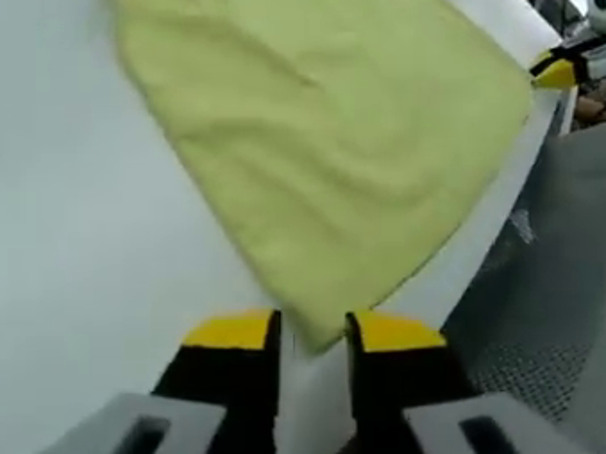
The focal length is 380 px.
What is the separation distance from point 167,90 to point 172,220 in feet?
0.197

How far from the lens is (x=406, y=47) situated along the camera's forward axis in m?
0.244

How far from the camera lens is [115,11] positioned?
147 mm

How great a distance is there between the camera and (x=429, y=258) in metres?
0.175

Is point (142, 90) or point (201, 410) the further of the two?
point (142, 90)

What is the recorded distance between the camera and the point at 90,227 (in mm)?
117

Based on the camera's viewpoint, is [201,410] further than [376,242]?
No

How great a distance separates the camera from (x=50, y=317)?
0.329 feet

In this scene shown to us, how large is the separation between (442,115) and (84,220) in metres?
0.214

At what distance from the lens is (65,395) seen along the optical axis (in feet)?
0.304

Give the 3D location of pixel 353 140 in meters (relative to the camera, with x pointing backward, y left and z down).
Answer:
(-0.182, -0.025, -0.043)

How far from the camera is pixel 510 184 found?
0.764ft

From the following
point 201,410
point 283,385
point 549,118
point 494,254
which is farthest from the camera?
point 549,118

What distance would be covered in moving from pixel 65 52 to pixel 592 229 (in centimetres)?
32.5

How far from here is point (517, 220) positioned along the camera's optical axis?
243 mm

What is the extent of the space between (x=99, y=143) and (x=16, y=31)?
8.5cm

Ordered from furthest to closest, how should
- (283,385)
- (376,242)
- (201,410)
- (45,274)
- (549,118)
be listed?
(549,118)
(376,242)
(283,385)
(45,274)
(201,410)

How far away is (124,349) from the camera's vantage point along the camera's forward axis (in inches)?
4.24

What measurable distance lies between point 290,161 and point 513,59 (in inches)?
13.36

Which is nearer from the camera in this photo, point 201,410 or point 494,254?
point 201,410

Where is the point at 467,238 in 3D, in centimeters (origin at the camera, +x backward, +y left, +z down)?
(-19.2, -8.9, 0.9)

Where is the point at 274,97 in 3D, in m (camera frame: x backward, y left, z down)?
(-0.171, 0.014, -0.061)
